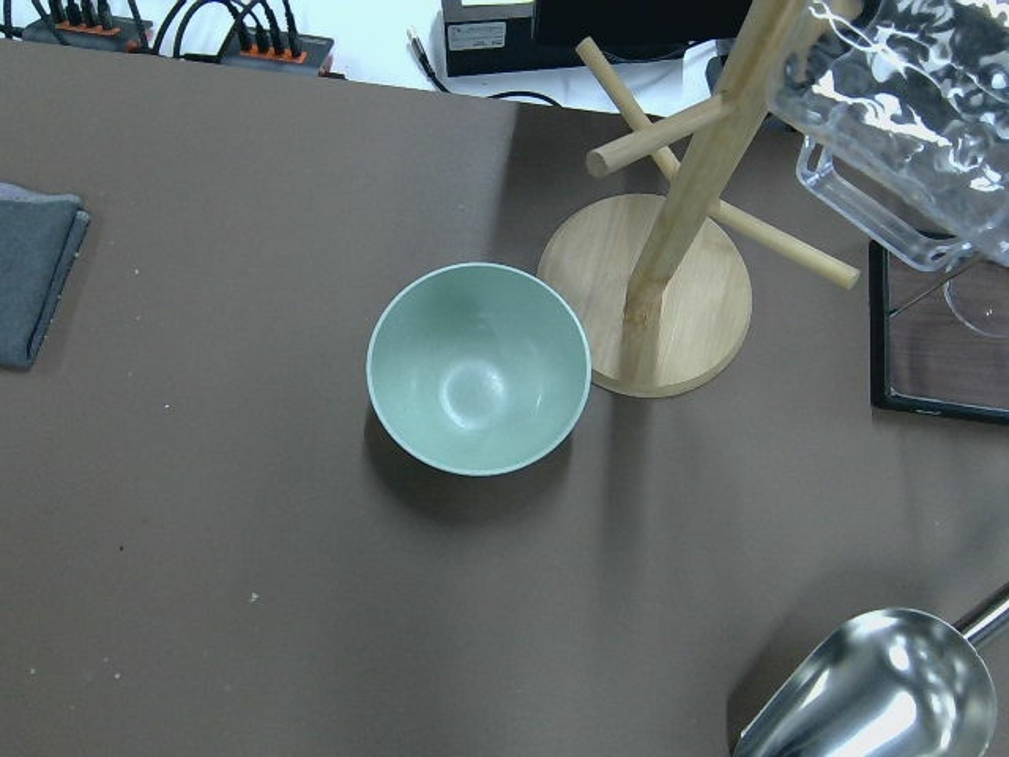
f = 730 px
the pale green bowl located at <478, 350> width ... 13.4 centimeters
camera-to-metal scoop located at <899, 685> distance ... 42.5 centimeters
